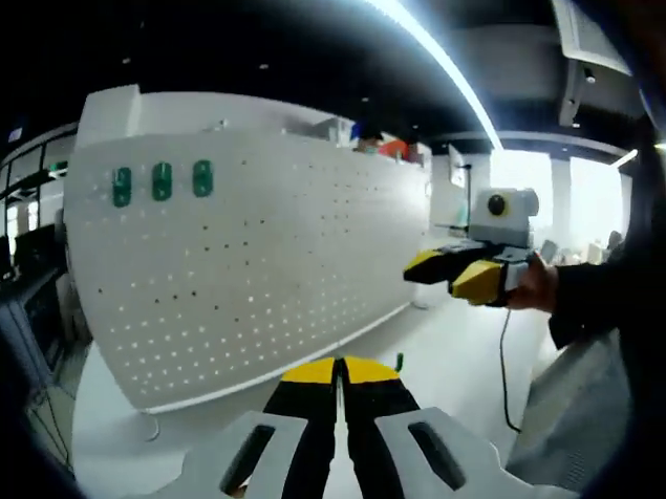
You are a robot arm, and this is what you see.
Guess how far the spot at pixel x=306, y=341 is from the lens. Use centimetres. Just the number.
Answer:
36.6
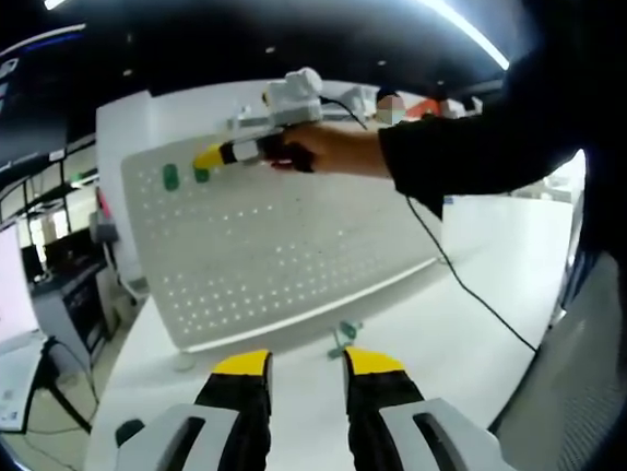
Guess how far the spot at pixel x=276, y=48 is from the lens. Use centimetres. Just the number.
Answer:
200.7
